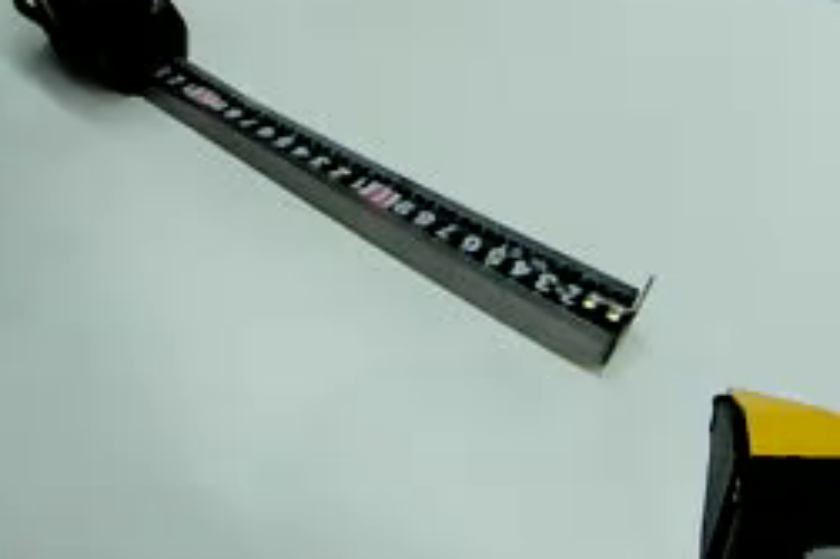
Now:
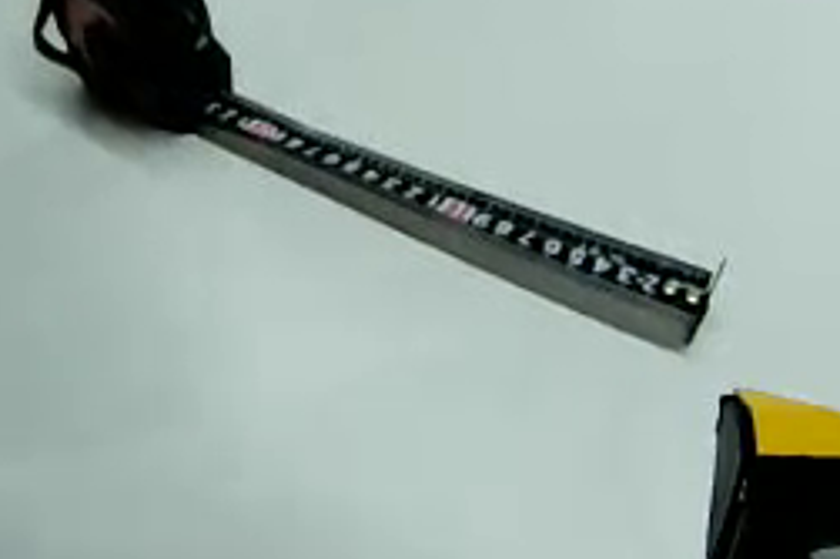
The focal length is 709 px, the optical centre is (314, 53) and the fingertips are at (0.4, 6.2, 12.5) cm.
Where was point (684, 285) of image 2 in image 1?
[607, 301]
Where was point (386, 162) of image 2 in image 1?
[319, 140]
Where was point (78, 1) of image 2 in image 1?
out of view
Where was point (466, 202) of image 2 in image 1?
[391, 188]
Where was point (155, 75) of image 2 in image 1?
[109, 35]
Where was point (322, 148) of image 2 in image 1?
[259, 121]
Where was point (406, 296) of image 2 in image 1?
[328, 282]
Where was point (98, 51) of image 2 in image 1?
[60, 8]
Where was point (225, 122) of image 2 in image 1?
[172, 87]
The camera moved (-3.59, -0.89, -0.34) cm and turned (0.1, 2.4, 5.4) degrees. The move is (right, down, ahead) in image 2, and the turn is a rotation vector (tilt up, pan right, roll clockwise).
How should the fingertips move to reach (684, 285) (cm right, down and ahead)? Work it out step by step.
Same point in image 1: (607, 301)
Lens distortion: too large to triangulate
Depth ~ 21.5 cm
Right of the camera ~ 13.0 cm
Down from the camera ~ 8.1 cm
From the fingertips = (right, down, depth) - fingertips = (13.0, 8.1, 21.5) - (0.4, 6.2, 12.5) = (12.6, 1.9, 9.0) cm
Between the fingers? no
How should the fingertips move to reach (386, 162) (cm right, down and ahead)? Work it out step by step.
Same point in image 1: (319, 140)
Lens distortion: small
Corrected for the turn = (319, 140) rotated by (-0.1, -2.4, -5.4) degrees = (298, 142)
Shift in x = 298 - 386 = -88 px
Pixels from centre = 298 - 314 = -16 px
Depth = (focal length * move right - pixels from centre * move ahead) / shift = (709 * (-3.59) - (-16) * (-0.34)) / (-88) = (-2545.31 - 5.44) / (-88) = -2550.75 / (-88) = 29.0 cm
Right of the camera = (x - centre x) * depth / focal length = (386 - 314) * 29.0 / 709 = 2.9 cm
Down from the camera = (y - centre y) * depth / focal length = (162 - 53) * 29.0 / 709 = 4.5 cm
From the fingertips = (right, down, depth) - fingertips = (2.9, 4.5, 29.0) - (0.4, 6.2, 12.5) = (2.5, -1.7, 16.5) cm
Between the fingers? no
